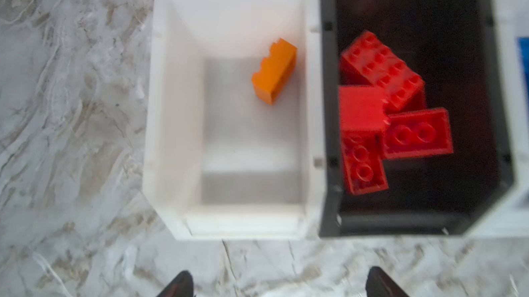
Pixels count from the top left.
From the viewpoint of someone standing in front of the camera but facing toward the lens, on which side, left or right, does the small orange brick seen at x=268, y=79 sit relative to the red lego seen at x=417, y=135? Right.
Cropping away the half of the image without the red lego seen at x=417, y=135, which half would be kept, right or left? Right.
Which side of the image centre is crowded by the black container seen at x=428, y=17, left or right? Right.
